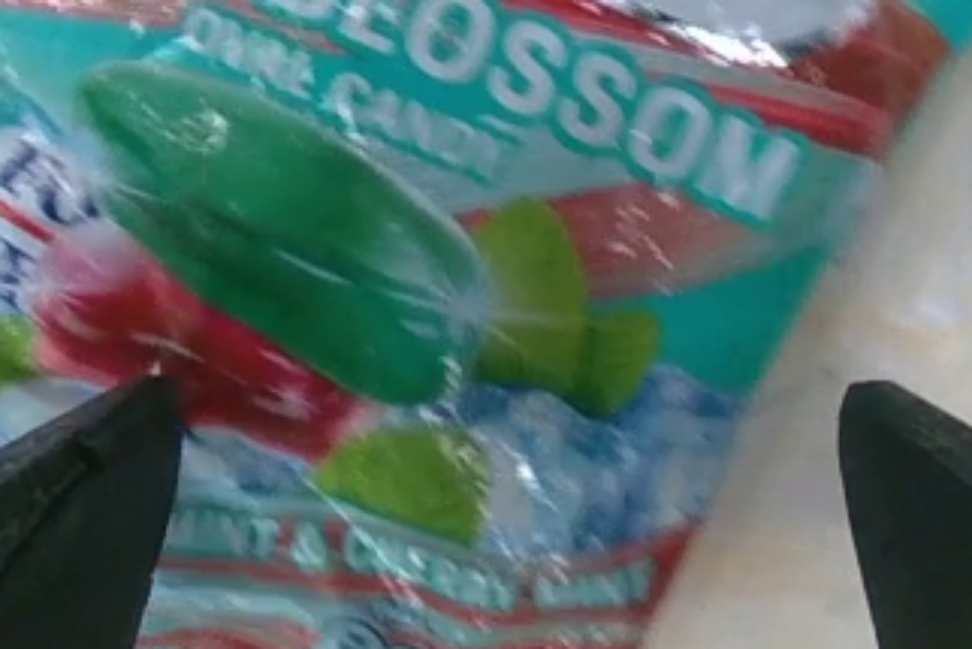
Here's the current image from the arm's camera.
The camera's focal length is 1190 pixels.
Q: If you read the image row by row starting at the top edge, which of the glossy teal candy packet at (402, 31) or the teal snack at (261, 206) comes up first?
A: the glossy teal candy packet
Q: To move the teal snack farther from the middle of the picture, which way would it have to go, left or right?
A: left
